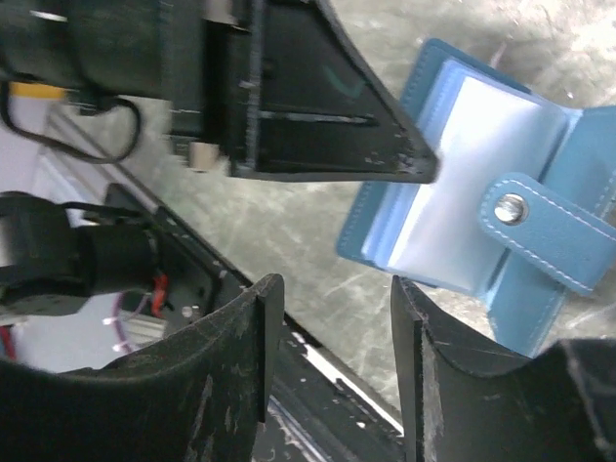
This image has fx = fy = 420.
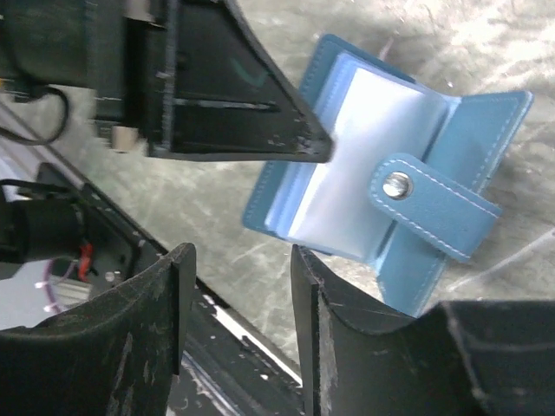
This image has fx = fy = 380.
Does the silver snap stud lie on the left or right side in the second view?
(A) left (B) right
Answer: (B) right
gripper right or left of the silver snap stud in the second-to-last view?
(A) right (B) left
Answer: (B) left
